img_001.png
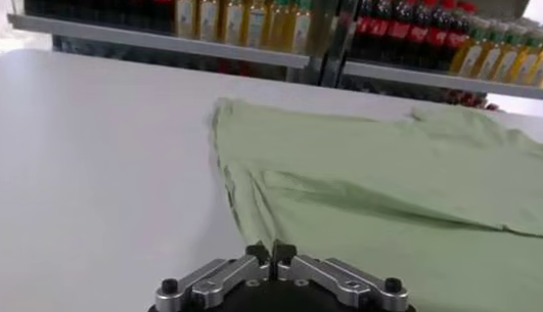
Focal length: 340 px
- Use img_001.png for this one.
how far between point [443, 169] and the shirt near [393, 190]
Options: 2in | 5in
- 5in
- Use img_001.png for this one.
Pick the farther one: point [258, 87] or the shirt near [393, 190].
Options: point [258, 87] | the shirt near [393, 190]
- point [258, 87]
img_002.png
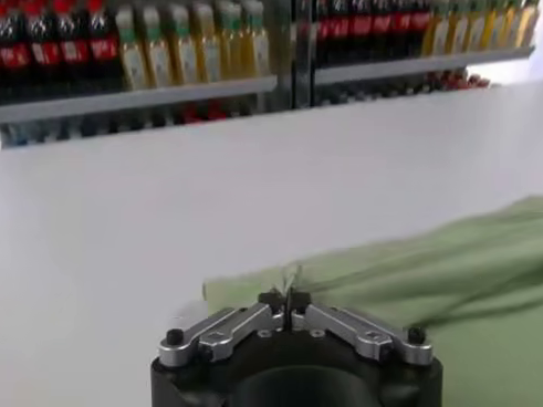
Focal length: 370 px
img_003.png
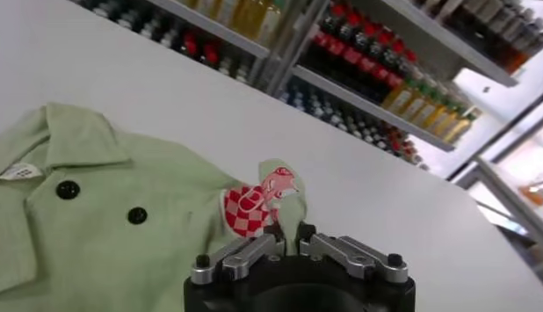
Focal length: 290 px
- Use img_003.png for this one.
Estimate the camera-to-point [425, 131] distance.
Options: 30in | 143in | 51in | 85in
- 51in
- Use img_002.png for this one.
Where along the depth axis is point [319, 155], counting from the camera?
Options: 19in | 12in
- 19in
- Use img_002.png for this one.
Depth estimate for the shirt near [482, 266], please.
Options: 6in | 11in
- 11in
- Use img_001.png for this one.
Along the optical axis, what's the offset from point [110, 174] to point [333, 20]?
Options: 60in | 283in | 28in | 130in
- 28in
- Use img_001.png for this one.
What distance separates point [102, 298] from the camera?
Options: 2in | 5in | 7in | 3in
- 7in
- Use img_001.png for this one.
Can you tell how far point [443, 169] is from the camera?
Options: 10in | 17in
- 17in
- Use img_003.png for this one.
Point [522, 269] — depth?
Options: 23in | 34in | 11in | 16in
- 23in
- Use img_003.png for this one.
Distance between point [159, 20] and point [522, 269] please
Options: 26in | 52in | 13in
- 52in
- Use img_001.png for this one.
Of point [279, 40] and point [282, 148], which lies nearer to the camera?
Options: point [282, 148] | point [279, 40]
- point [282, 148]
